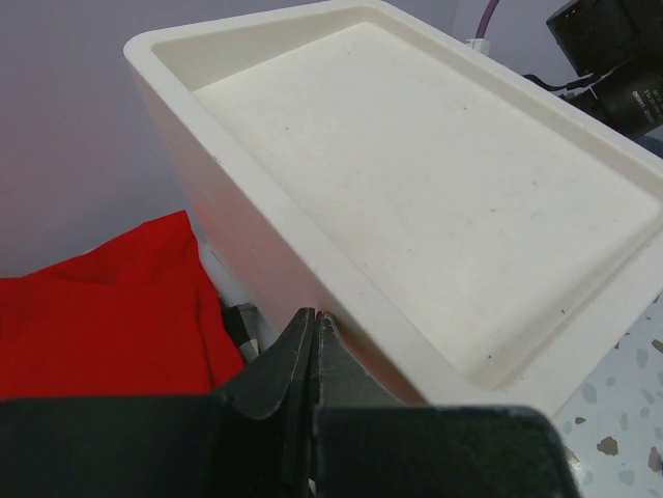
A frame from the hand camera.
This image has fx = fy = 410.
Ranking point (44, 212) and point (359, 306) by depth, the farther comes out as point (44, 212).
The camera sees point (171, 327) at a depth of 0.305 m.
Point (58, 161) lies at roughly 0.309 m from the camera.
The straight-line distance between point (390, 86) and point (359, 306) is 0.181 m.
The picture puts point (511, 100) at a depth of 0.247 m.
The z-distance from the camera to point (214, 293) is 0.328 m.
